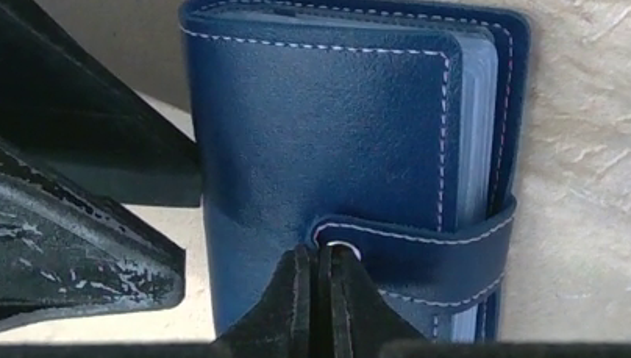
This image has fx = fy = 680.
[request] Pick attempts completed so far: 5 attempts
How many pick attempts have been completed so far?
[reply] So far, 5 attempts have been completed.
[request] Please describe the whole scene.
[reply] A dark blue wallet or card holder with pale stitching and a snapped strap lies on a light, uneven surface. Clear plastic sleeves show along its right edge. Black gripper parts, some of them scuffed, reach in from the left and the bottom.
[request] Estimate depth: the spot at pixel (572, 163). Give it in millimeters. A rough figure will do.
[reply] approximately 154mm
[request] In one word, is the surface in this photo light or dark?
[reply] Light
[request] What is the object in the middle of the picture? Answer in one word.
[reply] Wallet
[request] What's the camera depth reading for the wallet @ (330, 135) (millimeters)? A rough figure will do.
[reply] approximately 142mm
